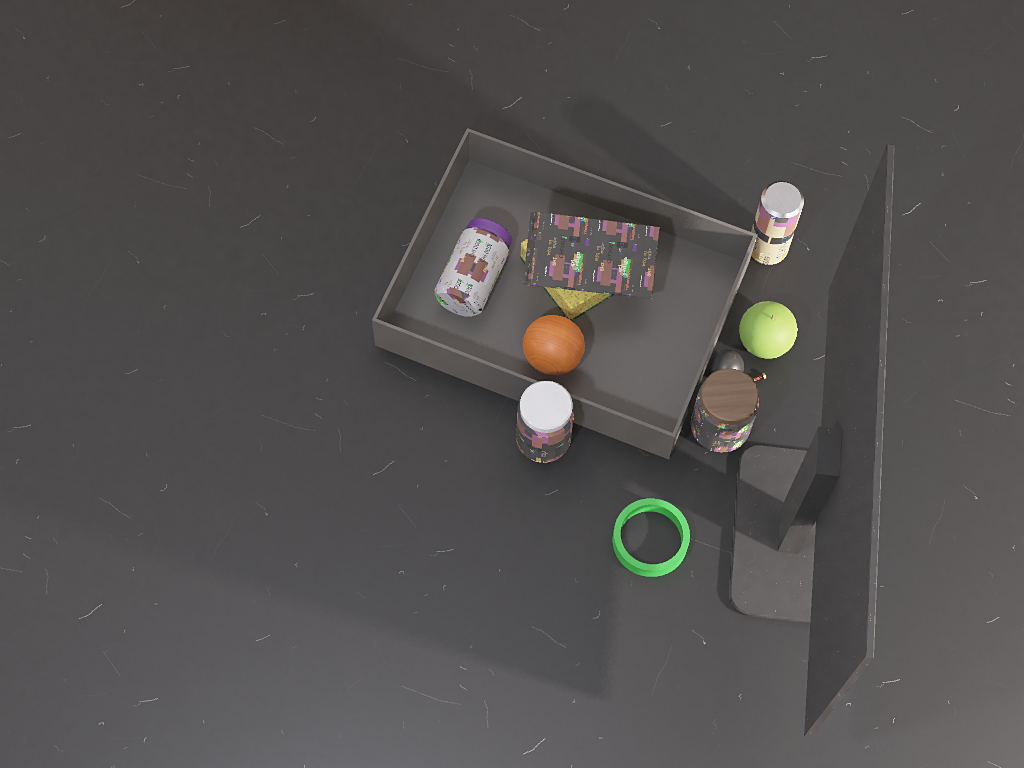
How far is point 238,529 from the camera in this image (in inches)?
85.33

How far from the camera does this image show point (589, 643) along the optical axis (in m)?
2.118

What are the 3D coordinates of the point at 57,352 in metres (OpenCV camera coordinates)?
(-0.577, -0.040, 2.257)

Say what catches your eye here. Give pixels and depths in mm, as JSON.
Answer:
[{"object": "jar", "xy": [725, 410], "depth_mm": 2128}, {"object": "box", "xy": [590, 255], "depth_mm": 2212}]

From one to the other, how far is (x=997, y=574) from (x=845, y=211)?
0.521m

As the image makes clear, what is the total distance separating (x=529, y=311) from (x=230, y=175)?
0.443m

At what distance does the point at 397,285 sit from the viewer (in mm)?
2244

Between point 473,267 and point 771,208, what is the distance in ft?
1.240

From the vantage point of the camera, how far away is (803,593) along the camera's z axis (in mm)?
2136

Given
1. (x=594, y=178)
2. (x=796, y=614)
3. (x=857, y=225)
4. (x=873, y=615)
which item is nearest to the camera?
(x=873, y=615)

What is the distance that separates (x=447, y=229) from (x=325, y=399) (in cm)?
28.4

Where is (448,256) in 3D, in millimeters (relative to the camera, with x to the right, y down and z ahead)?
(-83, -166, 2317)

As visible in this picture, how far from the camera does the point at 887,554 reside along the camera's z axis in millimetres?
2167

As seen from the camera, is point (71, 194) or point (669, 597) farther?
point (71, 194)

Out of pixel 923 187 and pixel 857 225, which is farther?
pixel 923 187

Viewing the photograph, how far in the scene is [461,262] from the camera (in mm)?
2242

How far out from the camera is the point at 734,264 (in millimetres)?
2318

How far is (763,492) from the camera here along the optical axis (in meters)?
2.186
